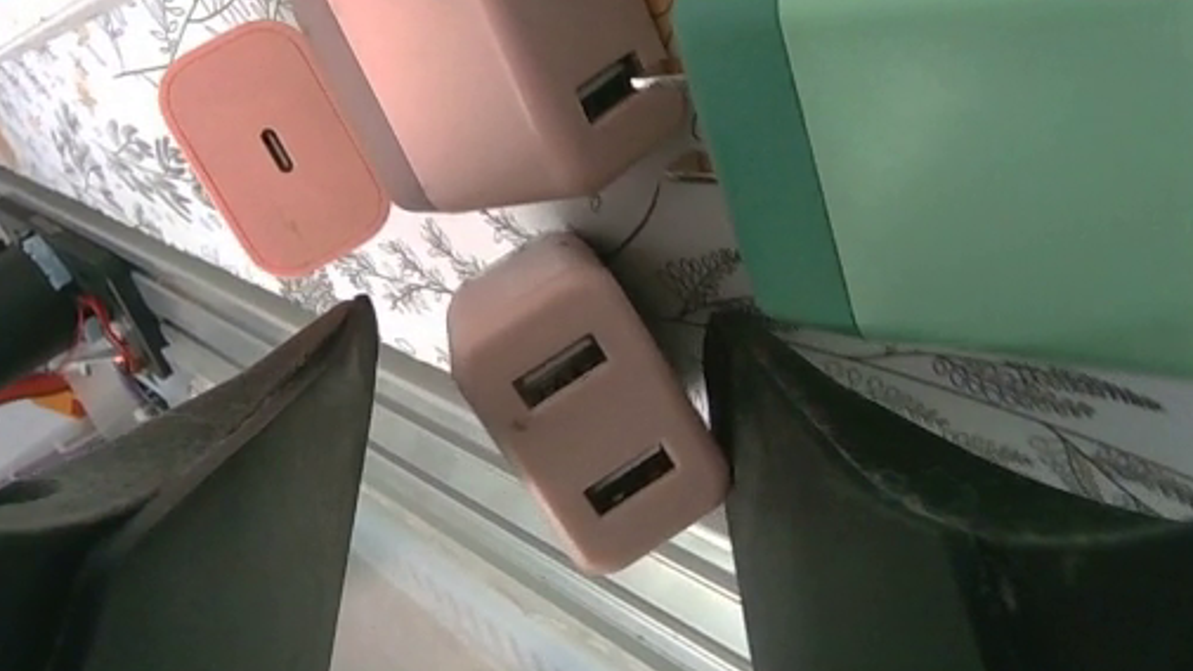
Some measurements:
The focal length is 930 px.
Does the small pink two-port plug near (x=589, y=405) span more than 6.1cm in width? -> no
Ignoring left and right, is the small pink two-port plug near (x=589, y=405) up or down from the larger pink plug near (x=490, y=36) in the picture? -> down
